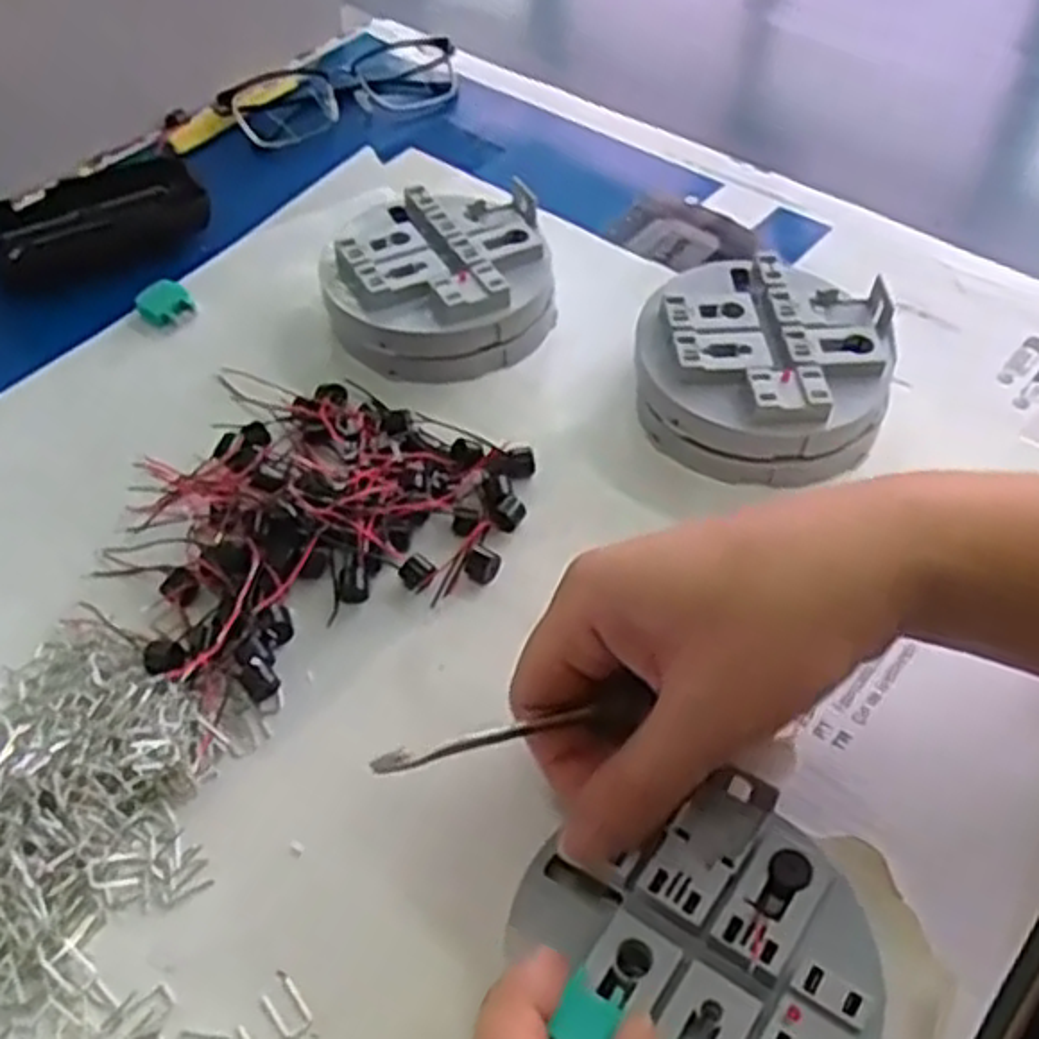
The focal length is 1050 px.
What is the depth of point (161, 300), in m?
0.49
